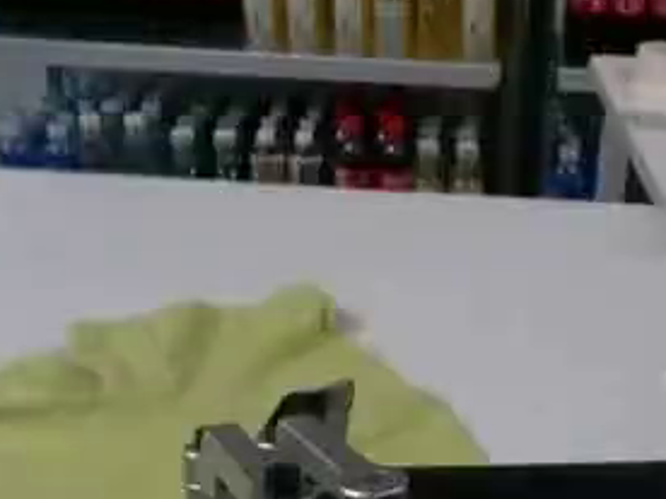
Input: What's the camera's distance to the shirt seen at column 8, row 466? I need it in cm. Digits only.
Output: 40.1
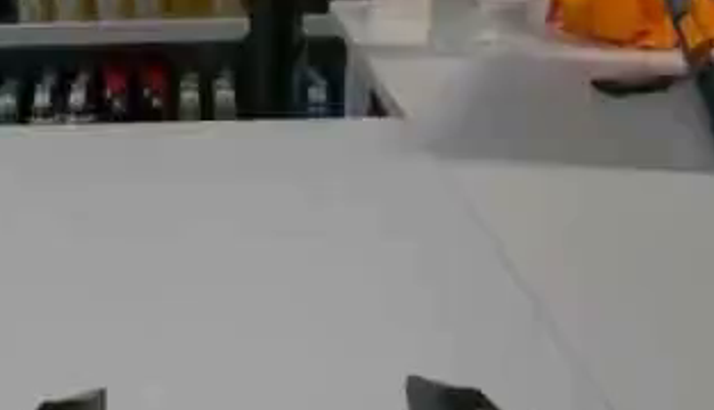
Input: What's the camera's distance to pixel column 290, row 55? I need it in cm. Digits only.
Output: 136.6
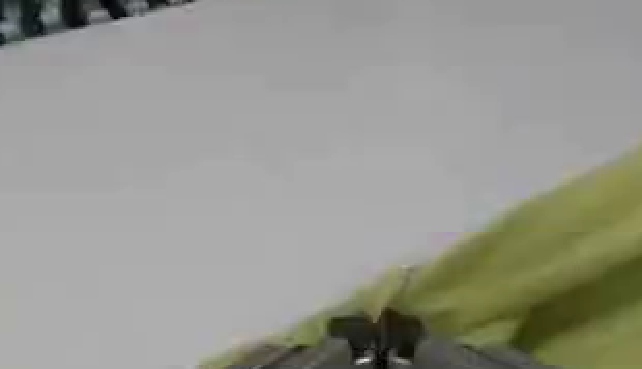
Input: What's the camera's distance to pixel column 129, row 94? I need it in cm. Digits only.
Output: 45.9
